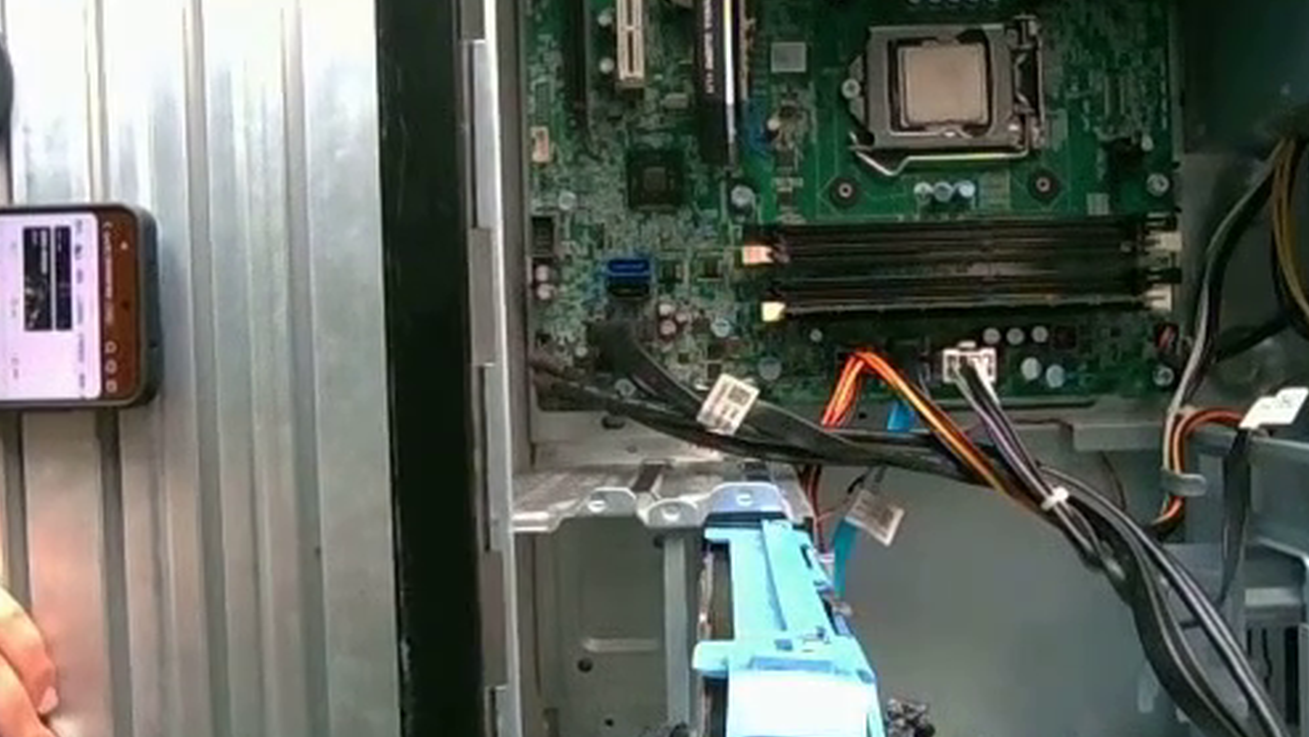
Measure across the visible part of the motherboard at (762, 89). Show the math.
Physical span ~ 24.3 cm
Edge pixels: (528, 96), (1169, 78)
Apparent span = sqrt((1169 - 528)**2 + (96 - 78)**2) = 641 px
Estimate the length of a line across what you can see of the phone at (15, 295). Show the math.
Physical span ~ 7.8 cm
Edge pixels: (15, 208), (15, 409)
Apparent span = 409 - 208 = 201 px
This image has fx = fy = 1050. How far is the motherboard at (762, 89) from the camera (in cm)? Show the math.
Distance = focal length * physical span / apparent span = 1050 * 24.3 / 641 = 39.8 cm
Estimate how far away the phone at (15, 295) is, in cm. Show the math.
Distance = focal length * physical span / apparent span = 1050 * 7.8 / 201 = 40.7 cm
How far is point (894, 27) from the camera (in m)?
0.391
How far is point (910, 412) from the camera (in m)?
0.358
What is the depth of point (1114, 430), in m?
0.400
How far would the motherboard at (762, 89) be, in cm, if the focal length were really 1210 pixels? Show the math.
Distance = focal length * physical span / apparent span = 1210 * 24.3 / 641 = 45.9 cm
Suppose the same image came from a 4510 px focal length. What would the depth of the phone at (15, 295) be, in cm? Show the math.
Distance = focal length * physical span / apparent span = 4510 * 7.8 / 201 = 175.0 cm
